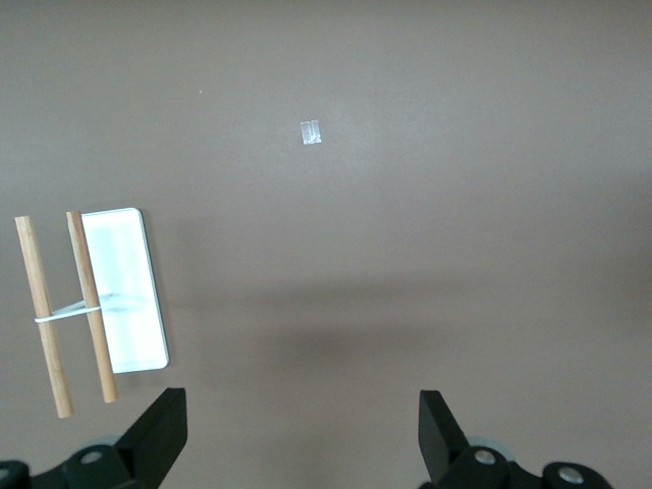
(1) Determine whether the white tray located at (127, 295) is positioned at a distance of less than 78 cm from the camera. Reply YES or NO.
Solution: YES
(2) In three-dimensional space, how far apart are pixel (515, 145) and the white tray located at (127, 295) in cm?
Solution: around 58.9 cm
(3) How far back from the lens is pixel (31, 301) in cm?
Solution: around 59.1 cm
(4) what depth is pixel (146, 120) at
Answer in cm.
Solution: around 54.8 cm
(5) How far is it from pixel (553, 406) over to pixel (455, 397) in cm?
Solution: around 14.3 cm
